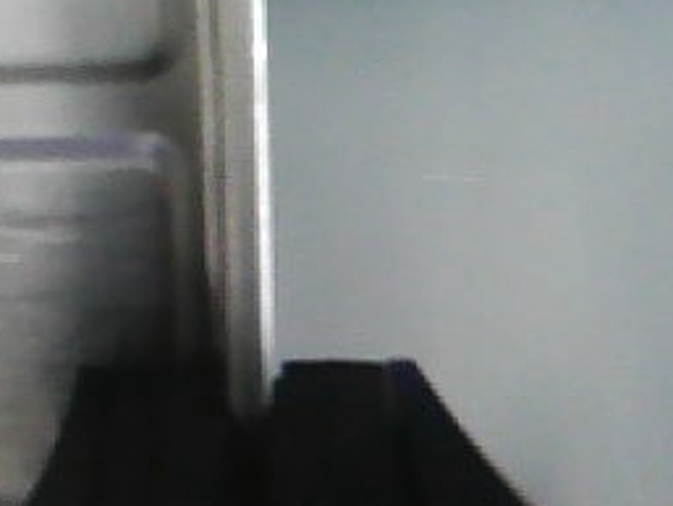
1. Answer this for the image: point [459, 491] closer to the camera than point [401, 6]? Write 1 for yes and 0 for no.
1
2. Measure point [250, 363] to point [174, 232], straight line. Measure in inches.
Measured in 3D, the distance from point [250, 363] to point [174, 232] is 0.5 inches.
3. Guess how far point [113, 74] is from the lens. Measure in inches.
The depth at point [113, 74] is 4.5 inches.
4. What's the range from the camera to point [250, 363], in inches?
Relative to the camera, point [250, 363] sits at a depth of 4.7 inches.
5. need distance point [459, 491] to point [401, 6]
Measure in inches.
A string stretched from point [459, 491] to point [401, 6] would measure 33.1 inches.
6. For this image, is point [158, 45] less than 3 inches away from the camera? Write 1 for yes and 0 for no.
0
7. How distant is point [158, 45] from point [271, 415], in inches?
A straight line from point [271, 415] to point [158, 45] would be 1.3 inches long.
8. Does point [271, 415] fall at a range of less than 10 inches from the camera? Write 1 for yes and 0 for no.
1
